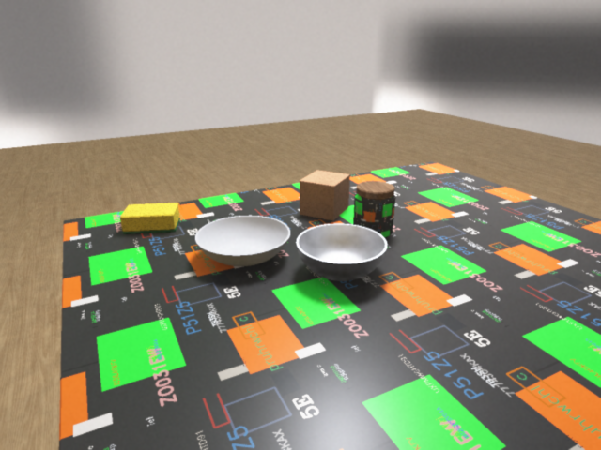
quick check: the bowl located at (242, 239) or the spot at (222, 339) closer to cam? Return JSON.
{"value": "spot at (222, 339)"}
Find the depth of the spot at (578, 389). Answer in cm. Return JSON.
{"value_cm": 49.4}
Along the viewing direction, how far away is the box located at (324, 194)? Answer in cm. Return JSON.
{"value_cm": 93.1}
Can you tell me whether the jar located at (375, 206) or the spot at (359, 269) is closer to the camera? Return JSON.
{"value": "spot at (359, 269)"}
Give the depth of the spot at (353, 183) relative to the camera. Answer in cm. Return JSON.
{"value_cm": 118.4}
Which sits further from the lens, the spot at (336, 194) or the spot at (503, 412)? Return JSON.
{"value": "spot at (336, 194)"}
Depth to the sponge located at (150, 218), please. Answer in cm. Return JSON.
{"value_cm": 87.8}
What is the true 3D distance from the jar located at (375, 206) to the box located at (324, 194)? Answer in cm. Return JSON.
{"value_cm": 14.4}
